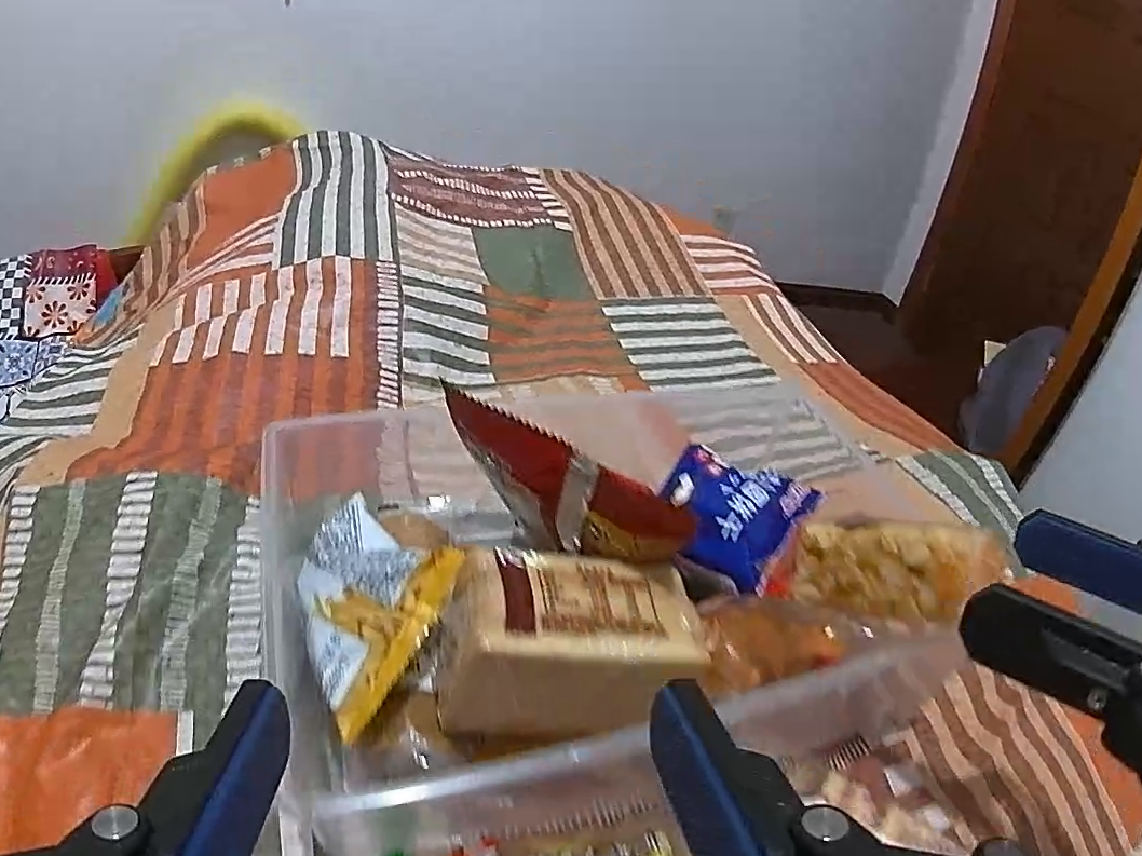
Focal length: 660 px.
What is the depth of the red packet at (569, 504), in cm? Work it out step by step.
True span ≈ 7.8 cm
Endpoints: (463, 445), (671, 561)
Span in the image = √((671 − 463)² + (561 − 445)²) = 238 px
Distance from the camera = focal length × true span / span in the image = 660 × 7.8 / 238 = 21.6 cm
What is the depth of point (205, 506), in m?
0.293
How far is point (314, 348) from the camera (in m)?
0.457
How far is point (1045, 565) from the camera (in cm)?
14.6
